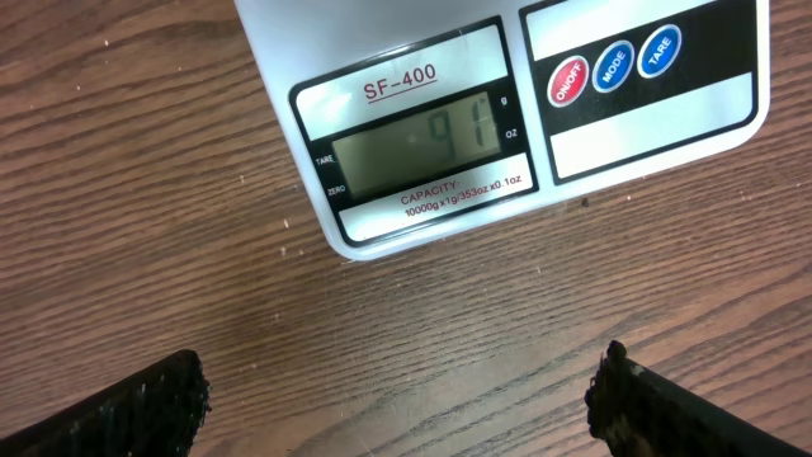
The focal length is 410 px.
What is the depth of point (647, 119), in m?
0.133
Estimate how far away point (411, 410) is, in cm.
17.3
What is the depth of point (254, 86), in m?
0.147
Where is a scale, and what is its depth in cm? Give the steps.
Location: (472, 109)
Edge pixels: (283, 130), (756, 130)
Apparent size = 756 − 283 = 473 px
Physical size ≈ 15.4 cm
Distance from the camera = focal length × physical size / apparent size = 410 × 15.4 / 473 = 13.3 cm
